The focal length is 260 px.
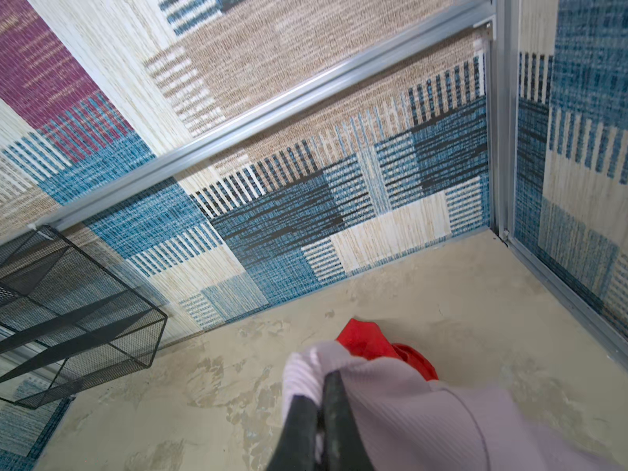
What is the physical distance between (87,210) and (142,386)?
16.53 inches

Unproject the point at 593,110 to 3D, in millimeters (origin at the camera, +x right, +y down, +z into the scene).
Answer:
(325, -136, 298)

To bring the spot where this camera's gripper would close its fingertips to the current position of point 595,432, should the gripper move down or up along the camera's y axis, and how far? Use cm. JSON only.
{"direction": "down", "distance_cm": 16.1}

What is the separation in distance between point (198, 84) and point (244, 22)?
0.108 meters

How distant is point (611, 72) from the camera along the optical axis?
0.872ft

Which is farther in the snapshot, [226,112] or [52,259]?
[52,259]

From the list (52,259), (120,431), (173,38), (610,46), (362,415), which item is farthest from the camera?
(120,431)

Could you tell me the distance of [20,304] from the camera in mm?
622

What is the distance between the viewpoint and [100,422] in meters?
0.624

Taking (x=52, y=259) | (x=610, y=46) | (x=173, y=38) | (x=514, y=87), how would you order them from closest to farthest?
(x=610, y=46) → (x=173, y=38) → (x=514, y=87) → (x=52, y=259)

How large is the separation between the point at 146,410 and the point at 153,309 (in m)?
0.202

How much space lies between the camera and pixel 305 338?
0.552 metres

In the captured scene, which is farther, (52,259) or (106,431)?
(106,431)

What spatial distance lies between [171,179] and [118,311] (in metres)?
0.388

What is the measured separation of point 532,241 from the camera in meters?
0.509

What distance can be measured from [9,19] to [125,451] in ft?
2.272

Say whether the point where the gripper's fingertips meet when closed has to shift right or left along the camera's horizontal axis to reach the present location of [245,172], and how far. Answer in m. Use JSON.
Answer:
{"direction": "left", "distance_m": 0.127}

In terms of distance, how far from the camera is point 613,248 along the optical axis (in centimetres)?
34.2

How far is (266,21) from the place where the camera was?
36.4 cm

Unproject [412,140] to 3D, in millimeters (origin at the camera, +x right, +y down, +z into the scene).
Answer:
(180, -162, 477)

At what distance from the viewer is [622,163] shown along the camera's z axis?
11.38 inches

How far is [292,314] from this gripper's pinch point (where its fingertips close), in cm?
53.2

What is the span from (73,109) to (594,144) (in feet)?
2.350

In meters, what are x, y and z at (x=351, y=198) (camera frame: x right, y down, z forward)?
(0.076, -0.070, 0.538)

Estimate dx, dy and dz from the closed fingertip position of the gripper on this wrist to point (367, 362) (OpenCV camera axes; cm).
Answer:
(2.0, -0.3, 0.8)

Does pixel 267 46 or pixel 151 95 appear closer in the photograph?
pixel 267 46

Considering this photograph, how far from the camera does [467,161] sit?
1.647ft
